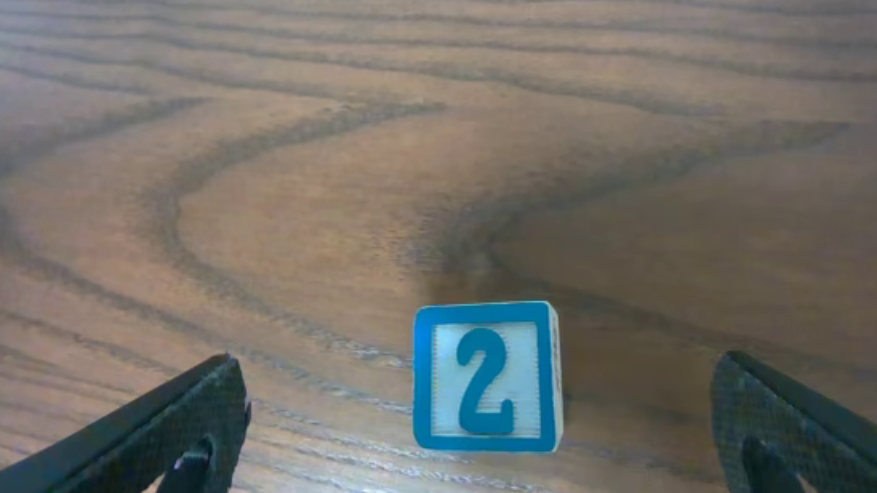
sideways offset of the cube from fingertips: 4mm to the right.
